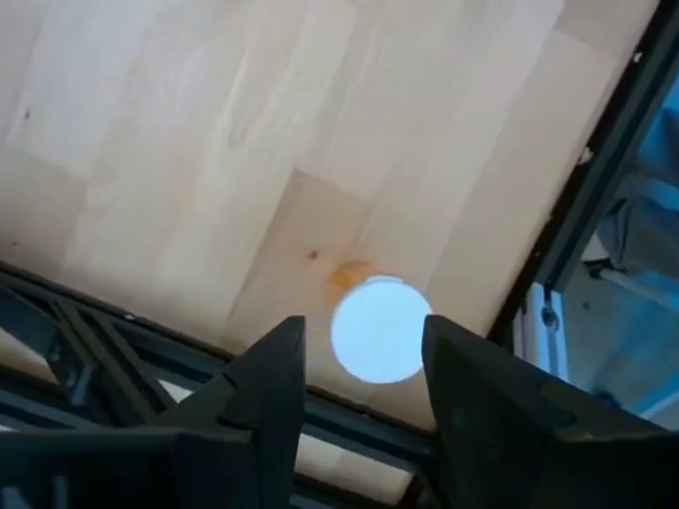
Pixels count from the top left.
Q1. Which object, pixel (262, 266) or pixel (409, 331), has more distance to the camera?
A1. pixel (262, 266)

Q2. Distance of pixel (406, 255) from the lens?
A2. 0.262 m

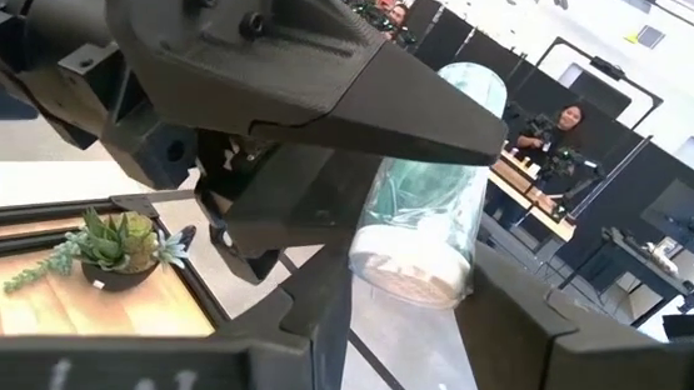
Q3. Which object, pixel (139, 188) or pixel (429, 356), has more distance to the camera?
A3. pixel (429, 356)

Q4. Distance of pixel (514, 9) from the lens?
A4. 3.913 m

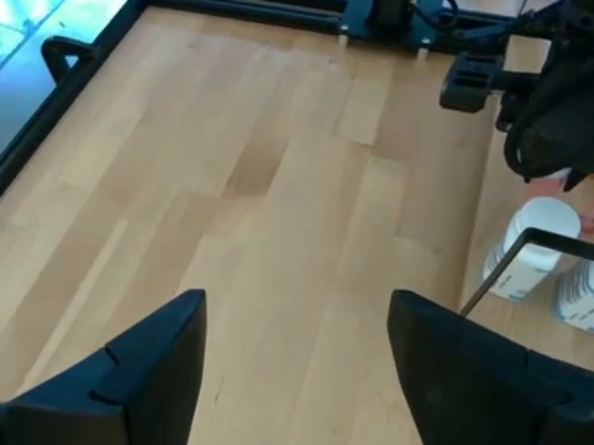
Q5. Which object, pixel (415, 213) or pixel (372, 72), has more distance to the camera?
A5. pixel (372, 72)

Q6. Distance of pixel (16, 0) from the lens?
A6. 2.208 m

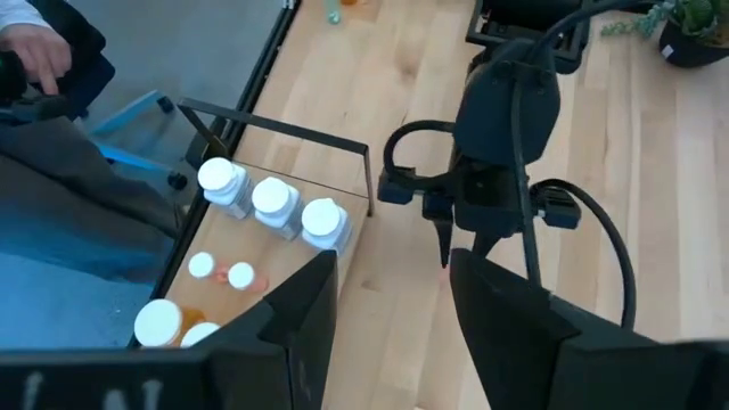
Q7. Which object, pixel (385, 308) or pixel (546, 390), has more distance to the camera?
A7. pixel (385, 308)

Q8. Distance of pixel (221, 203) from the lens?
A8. 0.417 m

